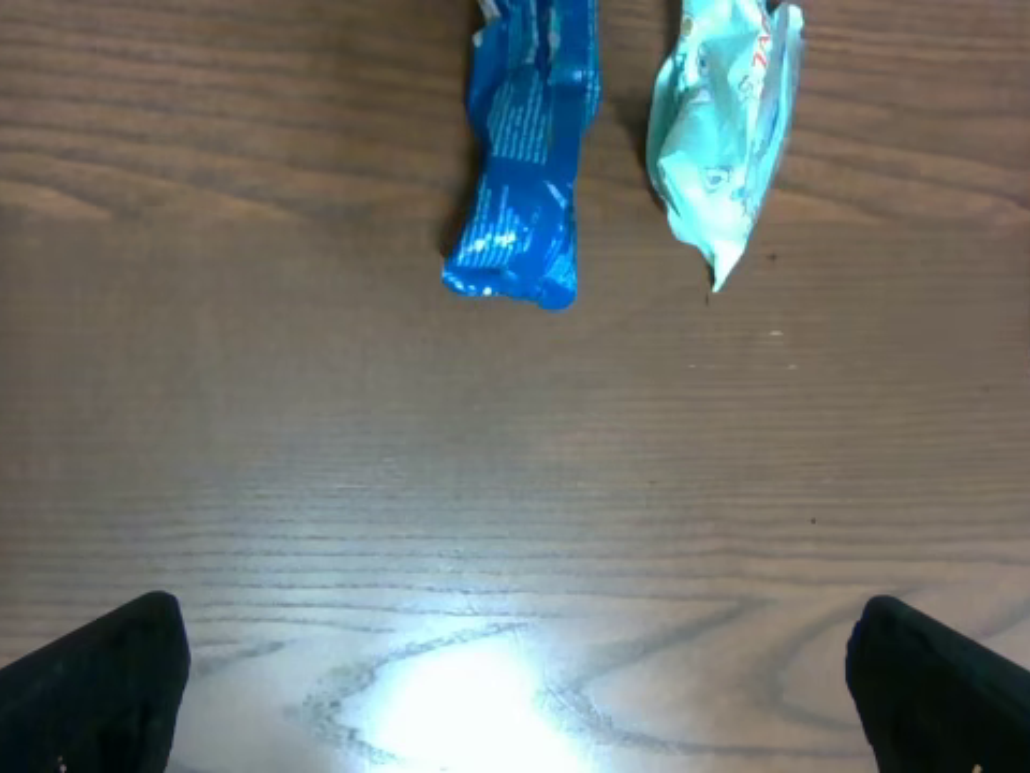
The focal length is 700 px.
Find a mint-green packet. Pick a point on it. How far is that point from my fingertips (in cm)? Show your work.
Where the fingertips would meet: at (508, 634), depth ≈ 9.5 cm
Mint-green packet: at (730, 67), depth ≈ 28.2 cm
Forward = object depth - fingertip depth = 28.2 - 9.5 = 18.7 cm
Right of the fingertips ≈ 8.8 cm
Down from the fingertips ≈ -16.4 cm
Total distance = √(forward² + right² + down²) = √(18.7² + 8.8² + (-16.4)²) = 26.4 cm
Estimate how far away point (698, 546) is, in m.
0.327
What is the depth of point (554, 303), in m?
0.302
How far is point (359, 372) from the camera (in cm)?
30.2
